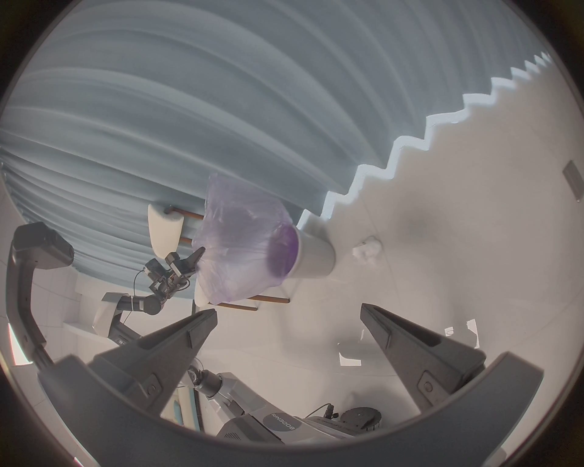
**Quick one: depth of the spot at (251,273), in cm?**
45.6

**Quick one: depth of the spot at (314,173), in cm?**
55.2

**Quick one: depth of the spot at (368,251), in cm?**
48.5

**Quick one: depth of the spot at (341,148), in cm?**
53.3

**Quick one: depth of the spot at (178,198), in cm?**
64.1

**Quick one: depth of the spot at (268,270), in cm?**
47.9

